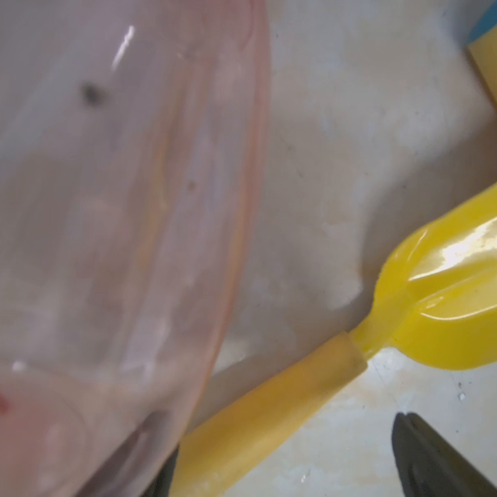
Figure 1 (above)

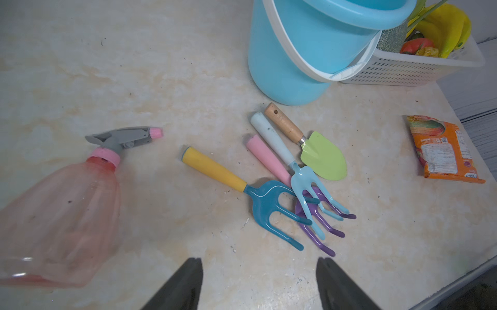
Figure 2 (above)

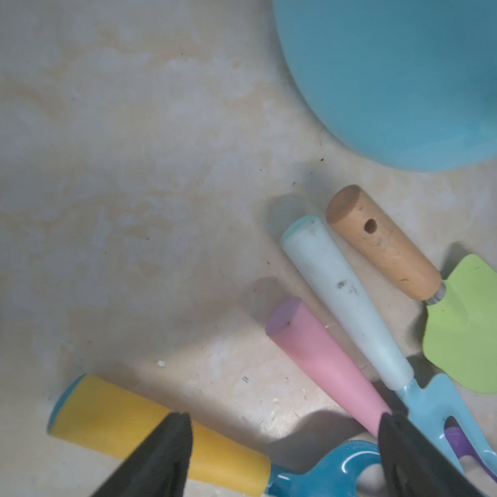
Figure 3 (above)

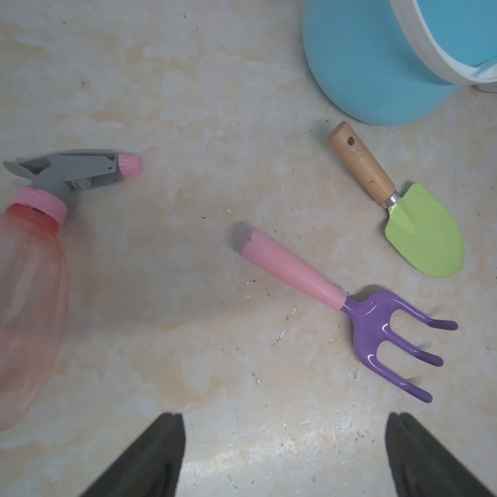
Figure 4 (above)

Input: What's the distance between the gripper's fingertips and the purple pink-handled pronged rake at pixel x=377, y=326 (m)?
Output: approximately 0.185 m
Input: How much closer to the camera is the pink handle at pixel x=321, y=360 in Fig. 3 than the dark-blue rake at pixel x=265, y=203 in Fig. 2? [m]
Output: 0.119 m
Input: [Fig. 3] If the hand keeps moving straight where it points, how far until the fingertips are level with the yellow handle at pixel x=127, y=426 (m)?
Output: approximately 0.015 m
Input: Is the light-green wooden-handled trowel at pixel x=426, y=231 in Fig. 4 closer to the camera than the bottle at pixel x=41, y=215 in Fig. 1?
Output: no
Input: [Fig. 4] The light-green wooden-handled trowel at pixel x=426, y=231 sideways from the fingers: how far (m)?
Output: right: 0.153 m
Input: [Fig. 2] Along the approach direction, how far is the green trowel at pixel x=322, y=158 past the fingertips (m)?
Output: approximately 0.227 m
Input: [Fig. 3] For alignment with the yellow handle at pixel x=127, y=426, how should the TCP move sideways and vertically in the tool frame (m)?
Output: left: 0.065 m; down: 0.025 m
